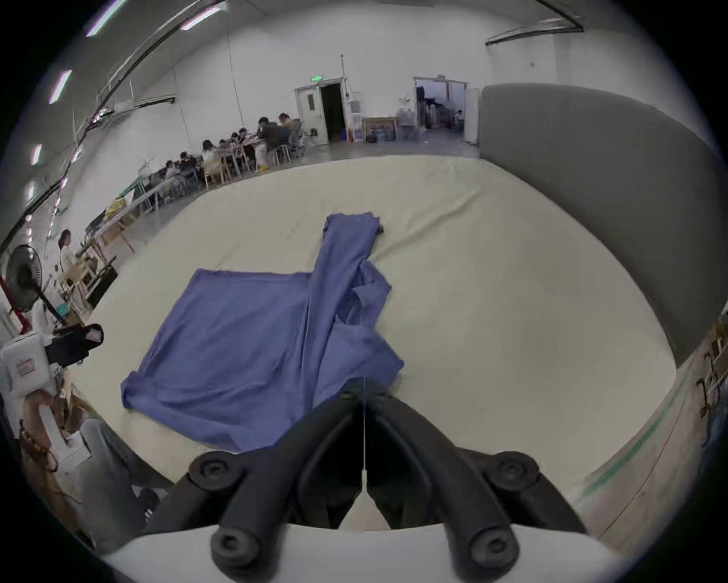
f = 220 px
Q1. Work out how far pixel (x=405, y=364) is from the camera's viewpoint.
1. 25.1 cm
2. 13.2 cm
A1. 1. 25.1 cm

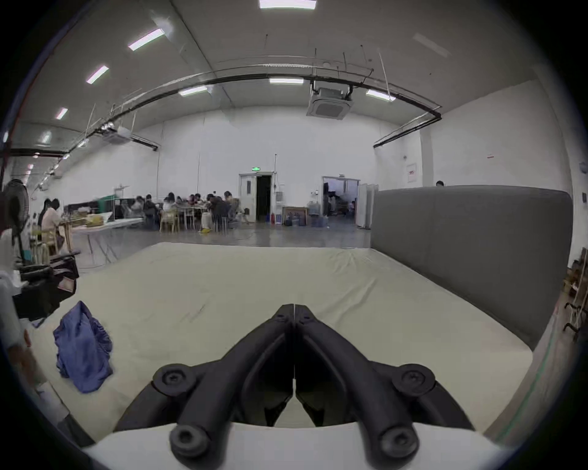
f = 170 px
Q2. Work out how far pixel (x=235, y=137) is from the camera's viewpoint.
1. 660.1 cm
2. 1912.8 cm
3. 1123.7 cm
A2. 1. 660.1 cm

